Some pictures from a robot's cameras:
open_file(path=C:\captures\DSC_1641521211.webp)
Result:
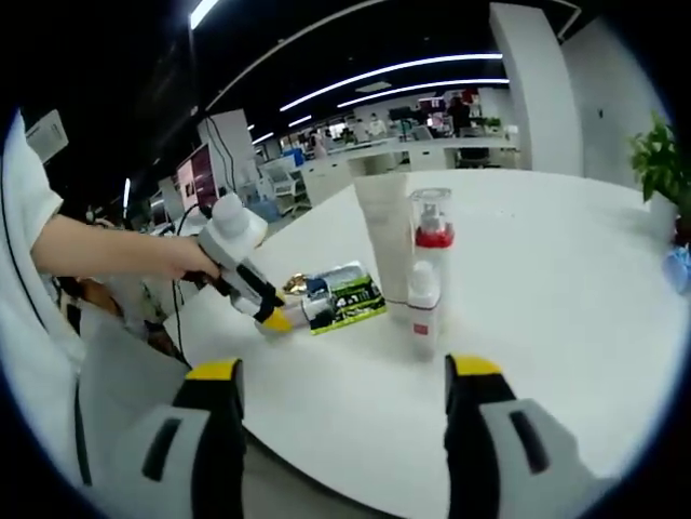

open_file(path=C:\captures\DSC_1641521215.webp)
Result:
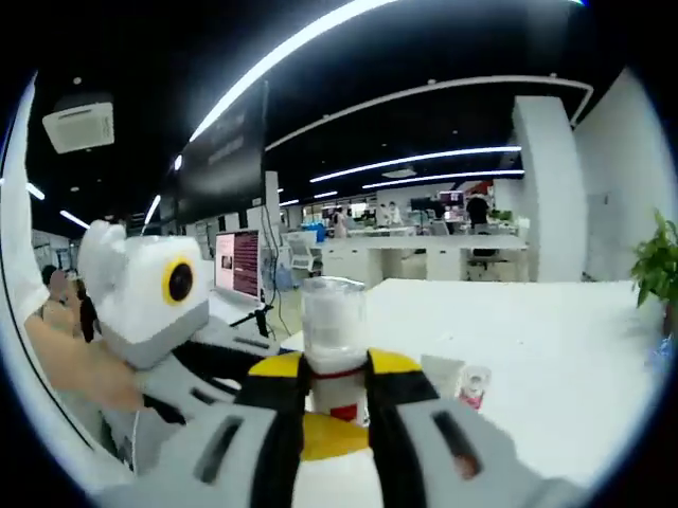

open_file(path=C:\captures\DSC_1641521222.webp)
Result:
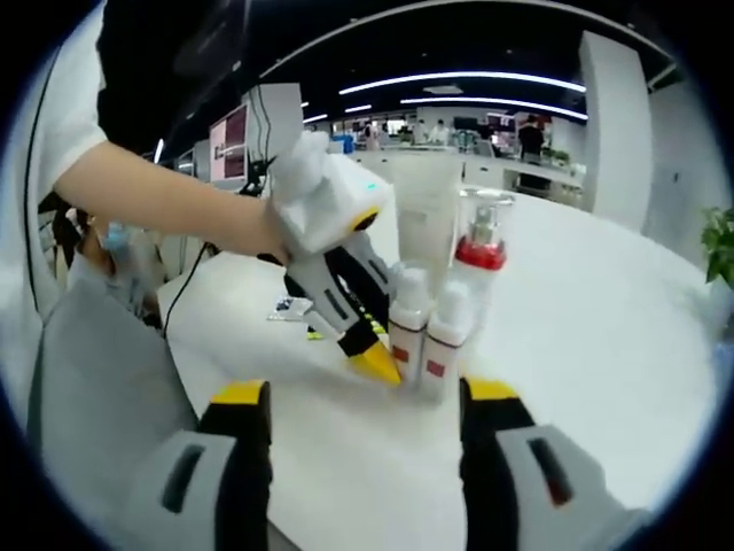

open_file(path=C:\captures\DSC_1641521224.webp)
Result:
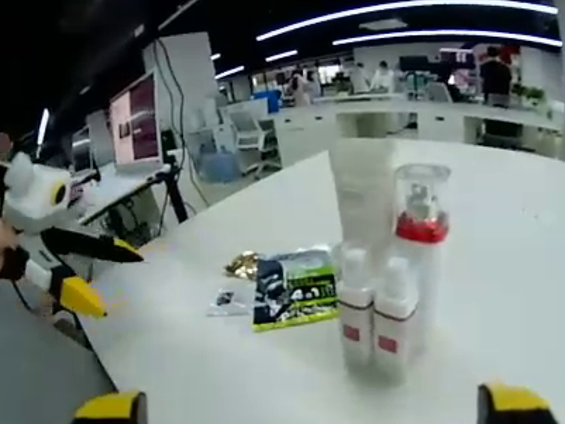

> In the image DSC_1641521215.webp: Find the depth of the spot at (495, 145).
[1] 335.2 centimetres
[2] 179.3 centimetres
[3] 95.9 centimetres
[1]
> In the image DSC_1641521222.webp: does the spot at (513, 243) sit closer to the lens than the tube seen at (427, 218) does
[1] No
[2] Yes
[1]
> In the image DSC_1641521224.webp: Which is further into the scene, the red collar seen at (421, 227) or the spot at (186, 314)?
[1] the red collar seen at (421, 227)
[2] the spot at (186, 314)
[2]
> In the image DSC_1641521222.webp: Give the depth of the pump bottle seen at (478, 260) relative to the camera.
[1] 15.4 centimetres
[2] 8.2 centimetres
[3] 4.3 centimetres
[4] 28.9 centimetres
[1]
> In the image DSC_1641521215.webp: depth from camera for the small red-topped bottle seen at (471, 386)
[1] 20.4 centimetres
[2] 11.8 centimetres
[1]
